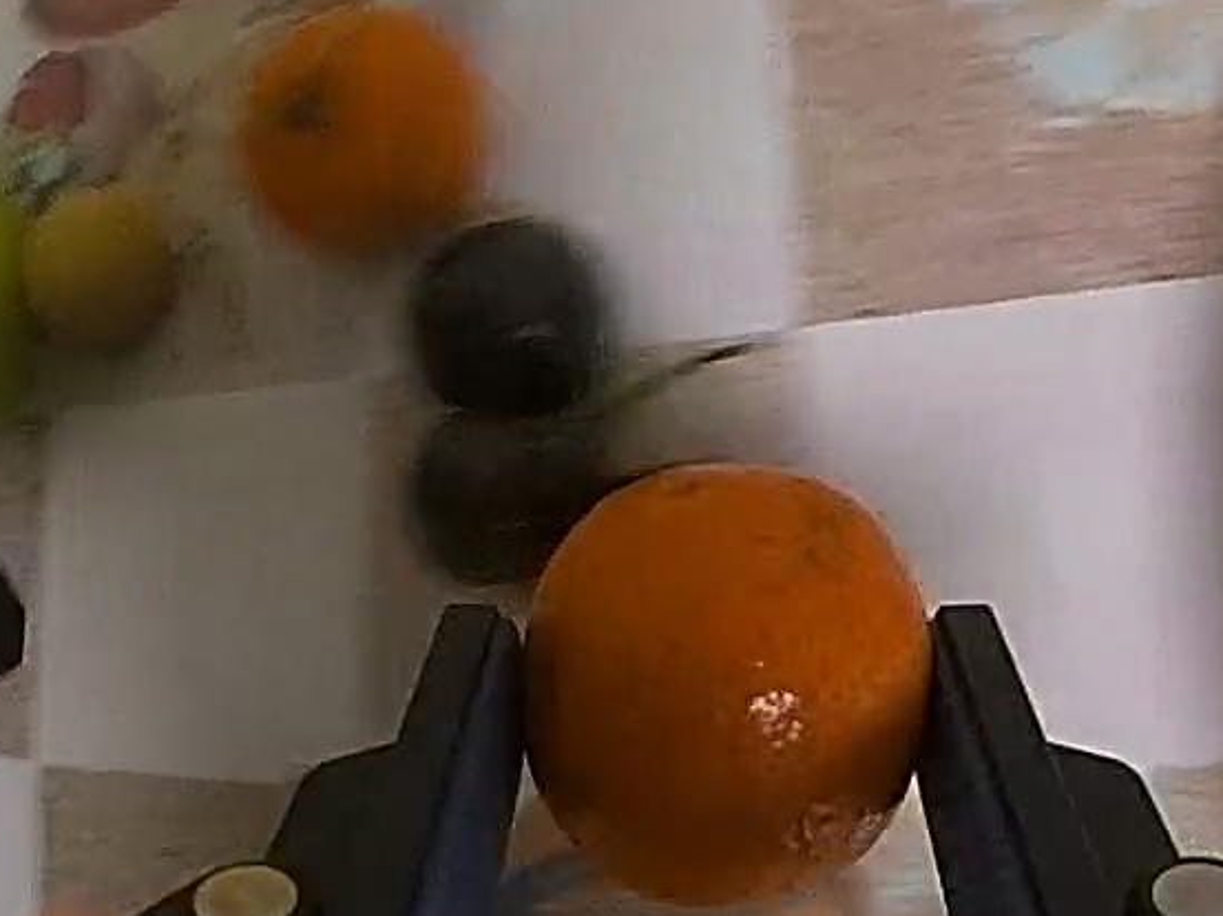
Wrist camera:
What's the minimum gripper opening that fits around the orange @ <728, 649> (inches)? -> 1.3 in
